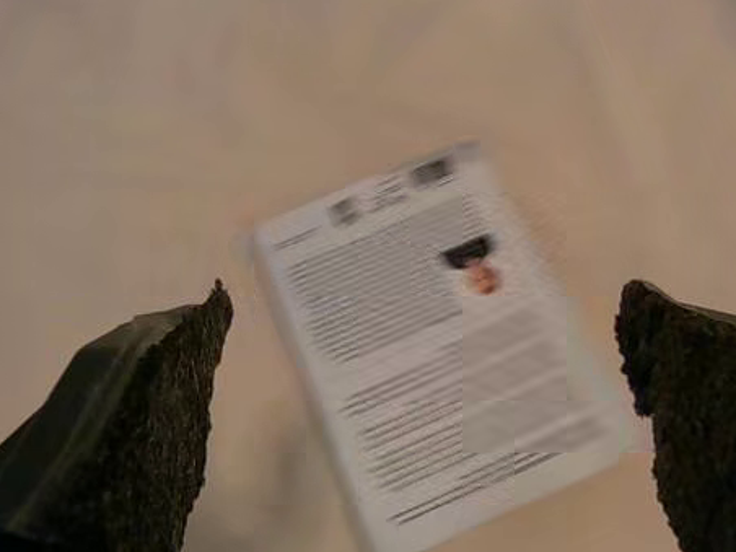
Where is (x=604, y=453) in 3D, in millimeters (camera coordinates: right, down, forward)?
(118, 88, 326)

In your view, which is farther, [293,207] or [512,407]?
[293,207]

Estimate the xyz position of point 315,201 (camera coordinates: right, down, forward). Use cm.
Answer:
(-3.1, -4.4, 38.3)

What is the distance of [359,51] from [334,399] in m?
0.23

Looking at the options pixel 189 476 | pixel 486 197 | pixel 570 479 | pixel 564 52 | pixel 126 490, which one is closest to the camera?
pixel 126 490

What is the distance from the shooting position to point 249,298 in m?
0.36

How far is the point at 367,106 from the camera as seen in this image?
0.41 m

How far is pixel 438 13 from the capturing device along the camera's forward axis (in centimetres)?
43.7

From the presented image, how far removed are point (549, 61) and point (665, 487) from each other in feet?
1.24

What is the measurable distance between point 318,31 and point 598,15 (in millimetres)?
189

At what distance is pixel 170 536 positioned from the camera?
8.1cm

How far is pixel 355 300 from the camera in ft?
1.18

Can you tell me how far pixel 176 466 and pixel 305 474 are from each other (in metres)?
0.26

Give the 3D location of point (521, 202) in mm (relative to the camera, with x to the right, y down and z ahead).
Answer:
(90, -43, 382)

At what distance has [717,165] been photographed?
1.287ft

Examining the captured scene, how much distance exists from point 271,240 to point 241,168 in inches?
2.09

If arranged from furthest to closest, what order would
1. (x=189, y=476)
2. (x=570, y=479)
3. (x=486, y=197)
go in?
1. (x=486, y=197)
2. (x=570, y=479)
3. (x=189, y=476)

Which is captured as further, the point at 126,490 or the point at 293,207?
the point at 293,207

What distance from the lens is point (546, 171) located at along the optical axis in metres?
0.39

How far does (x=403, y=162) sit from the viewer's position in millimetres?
394

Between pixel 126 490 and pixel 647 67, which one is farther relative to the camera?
pixel 647 67

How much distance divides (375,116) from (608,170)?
0.477 feet

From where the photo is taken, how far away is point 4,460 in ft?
0.21
